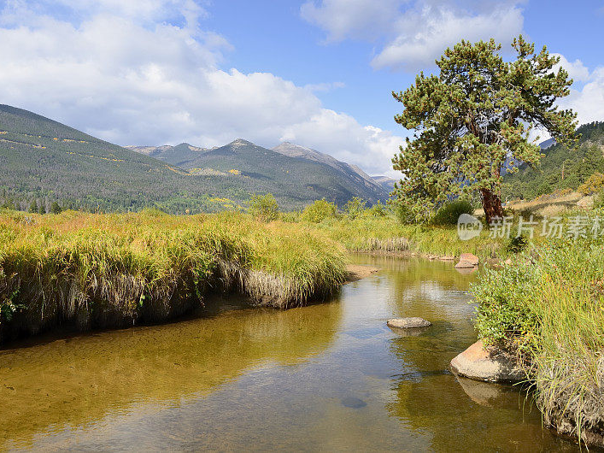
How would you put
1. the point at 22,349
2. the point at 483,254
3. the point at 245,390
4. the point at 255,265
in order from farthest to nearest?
1. the point at 483,254
2. the point at 255,265
3. the point at 22,349
4. the point at 245,390

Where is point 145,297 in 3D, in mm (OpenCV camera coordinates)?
(-4264, 1926, 10861)

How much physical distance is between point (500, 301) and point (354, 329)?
496cm

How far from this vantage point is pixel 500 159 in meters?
27.0

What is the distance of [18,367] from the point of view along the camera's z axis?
7.98 metres

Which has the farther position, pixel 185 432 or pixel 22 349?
pixel 22 349

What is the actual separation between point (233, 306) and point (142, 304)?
3428mm

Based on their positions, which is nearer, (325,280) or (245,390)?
(245,390)

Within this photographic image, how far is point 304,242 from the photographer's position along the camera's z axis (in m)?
15.4

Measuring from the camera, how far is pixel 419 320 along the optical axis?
459 inches

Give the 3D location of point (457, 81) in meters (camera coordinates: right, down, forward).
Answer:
(11.52, -10.72, 29.31)

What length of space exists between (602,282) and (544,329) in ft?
5.36

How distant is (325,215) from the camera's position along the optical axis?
57.4 m

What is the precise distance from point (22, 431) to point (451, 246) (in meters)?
29.0

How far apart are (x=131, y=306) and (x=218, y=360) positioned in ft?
10.7

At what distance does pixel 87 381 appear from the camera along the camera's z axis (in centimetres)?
747

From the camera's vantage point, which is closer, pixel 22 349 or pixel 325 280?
pixel 22 349

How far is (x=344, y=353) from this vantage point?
9.36 metres

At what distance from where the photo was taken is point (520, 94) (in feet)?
91.7

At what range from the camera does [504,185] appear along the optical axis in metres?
27.8

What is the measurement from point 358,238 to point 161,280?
27522mm

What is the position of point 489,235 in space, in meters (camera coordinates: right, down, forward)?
(14.07, 0.68, 29.60)

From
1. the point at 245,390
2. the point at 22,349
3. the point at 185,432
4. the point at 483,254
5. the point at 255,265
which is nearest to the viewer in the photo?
the point at 185,432
